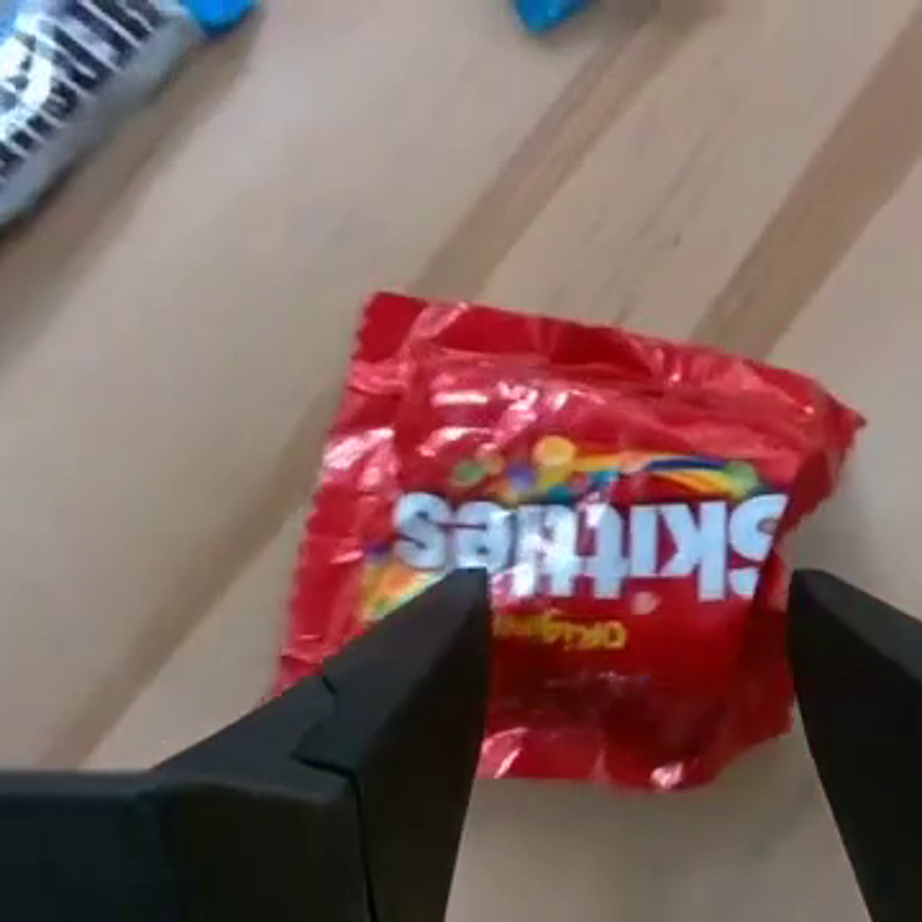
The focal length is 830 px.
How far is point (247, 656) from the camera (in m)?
0.13
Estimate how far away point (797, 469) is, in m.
0.11
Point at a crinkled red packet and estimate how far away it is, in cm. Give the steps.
Position in the image: (600, 462)
Endpoints: (513, 774), (616, 332)
Apparent size = sqrt((616 - 513)^2 + (774 - 332)^2) = 454 px
Physical size: about 6.3 cm
Distance from the camera = focal length * physical size / apparent size = 830 * 6.3 / 454 = 11.5 cm
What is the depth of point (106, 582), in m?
0.13
